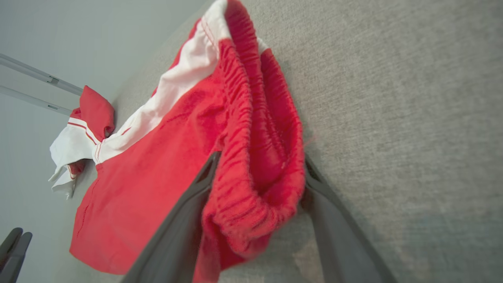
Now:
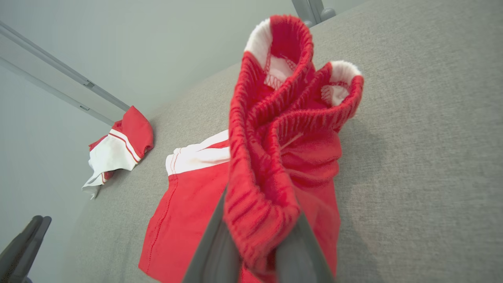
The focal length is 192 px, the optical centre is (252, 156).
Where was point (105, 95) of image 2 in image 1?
[73, 89]
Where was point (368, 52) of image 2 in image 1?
out of view
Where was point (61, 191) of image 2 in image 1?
[48, 198]
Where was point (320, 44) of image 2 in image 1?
out of view
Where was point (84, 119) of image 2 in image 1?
[55, 118]
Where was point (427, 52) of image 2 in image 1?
out of view
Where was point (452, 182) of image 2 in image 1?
out of view
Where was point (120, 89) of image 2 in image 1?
[86, 79]
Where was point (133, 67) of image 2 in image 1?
[93, 50]
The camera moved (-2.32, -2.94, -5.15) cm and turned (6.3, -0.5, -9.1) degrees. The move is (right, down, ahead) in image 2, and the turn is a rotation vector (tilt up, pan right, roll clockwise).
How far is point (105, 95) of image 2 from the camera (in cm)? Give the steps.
Match in image 1: (73, 89)
Lens distortion: too large to triangulate
Depth ≈ 89.2 cm
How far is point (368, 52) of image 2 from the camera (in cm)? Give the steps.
Match in image 1: out of view, so can't triangulate
Depth ≈ 19.6 cm
